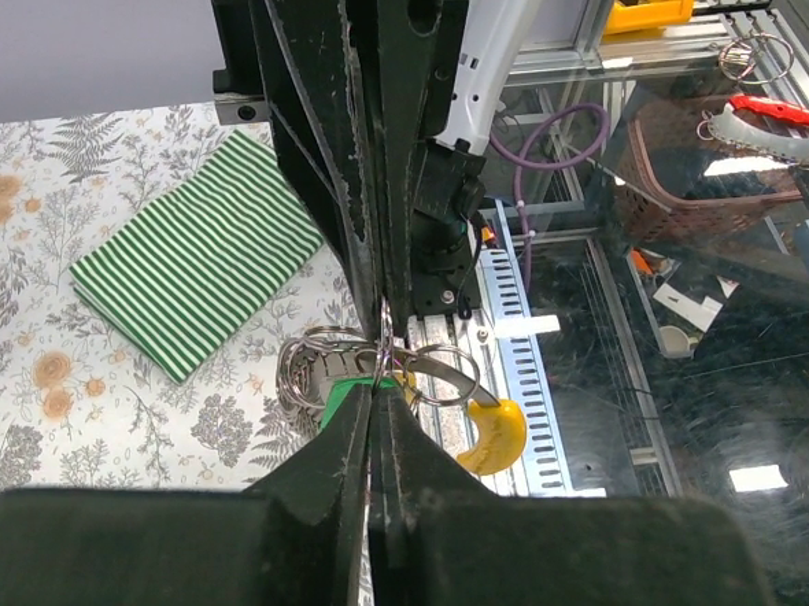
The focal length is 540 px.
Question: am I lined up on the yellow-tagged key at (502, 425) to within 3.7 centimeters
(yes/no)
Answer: No.

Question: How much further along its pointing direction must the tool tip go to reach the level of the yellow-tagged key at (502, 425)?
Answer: 1.2 centimeters.

